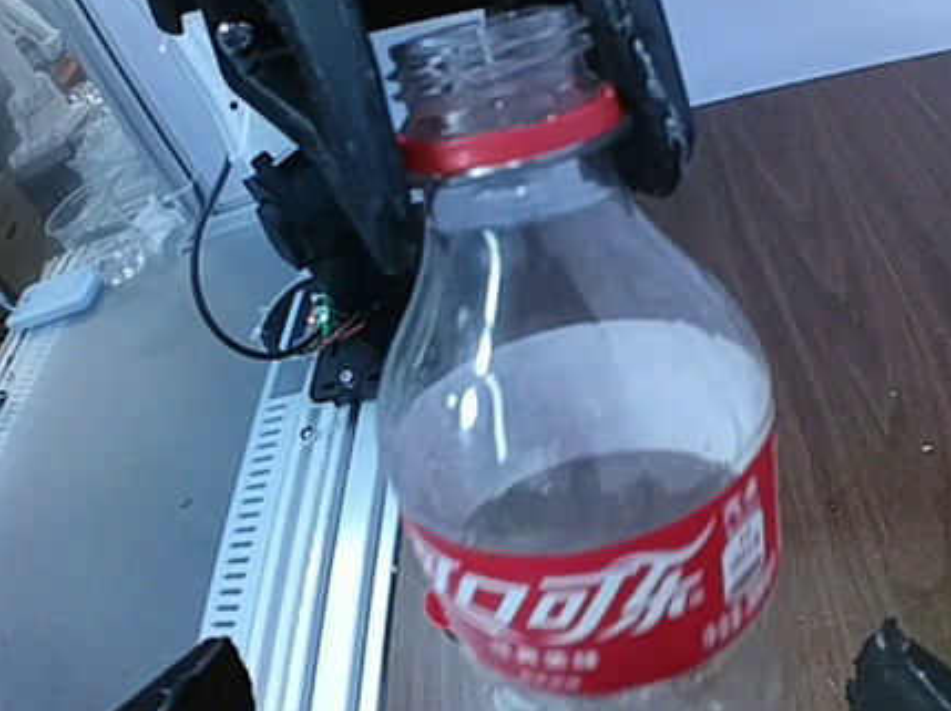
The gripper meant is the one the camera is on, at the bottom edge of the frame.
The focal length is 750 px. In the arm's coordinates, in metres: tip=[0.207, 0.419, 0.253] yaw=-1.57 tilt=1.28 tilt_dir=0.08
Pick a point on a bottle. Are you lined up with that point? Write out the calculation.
Bottle: pixel (577, 413)
Where the gripper would land if lowered vertically: (561, 700)
Offset right in the image: about 0.012 m
Offset up in the image: about 0.024 m
Image right, in the arm's axes = (cos(yaw), sin(yaw)) = (cos(-1.57), sin(-1.57)) = (0.001, -1.000)
Image up, in the arm's axes = (-sin(yaw), cos(yaw)) = (1.000, 0.001)
Move = offset right * image right + offset up * image up = 0.012 * (0.001, -1.000) + 0.024 * (1.000, 0.001) = (0.024, -0.012) m
Target = tip + move = (0.207, 0.419) + (0.024, -0.012) = (0.231, 0.407) m
Length of the move = sqrt(0.024^2 + (-0.012)^2) = 0.027 m
Lined up (within 0.02 m)? 0.027 >= 0.02, so no
